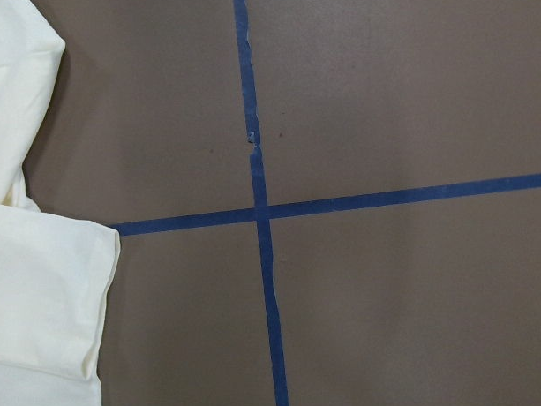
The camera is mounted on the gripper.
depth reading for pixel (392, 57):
30 centimeters
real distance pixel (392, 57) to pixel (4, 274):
34 centimeters
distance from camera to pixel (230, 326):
31 centimeters
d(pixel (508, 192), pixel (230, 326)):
23 centimeters
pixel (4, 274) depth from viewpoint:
32 centimeters
